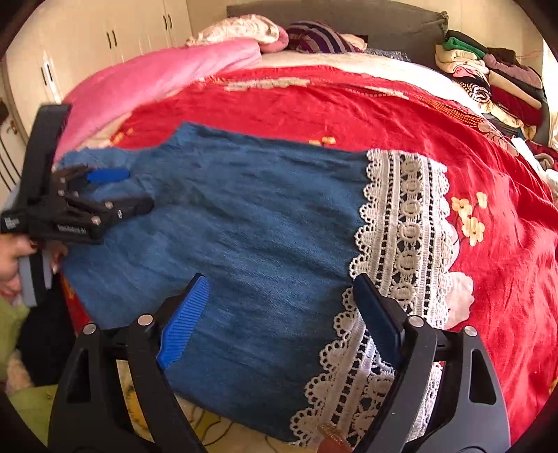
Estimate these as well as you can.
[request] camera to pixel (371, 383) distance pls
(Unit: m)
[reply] About 0.073 metres
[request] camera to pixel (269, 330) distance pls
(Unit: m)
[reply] About 0.099 metres
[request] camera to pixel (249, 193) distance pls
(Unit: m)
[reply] About 0.154 metres
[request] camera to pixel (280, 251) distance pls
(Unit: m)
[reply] About 0.125 metres
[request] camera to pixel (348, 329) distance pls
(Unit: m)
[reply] About 0.095 metres
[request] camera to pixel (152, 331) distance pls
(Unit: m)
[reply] About 0.063 metres
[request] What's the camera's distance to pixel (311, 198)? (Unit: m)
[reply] About 0.144 metres
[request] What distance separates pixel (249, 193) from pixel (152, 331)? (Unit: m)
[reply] About 0.113 metres
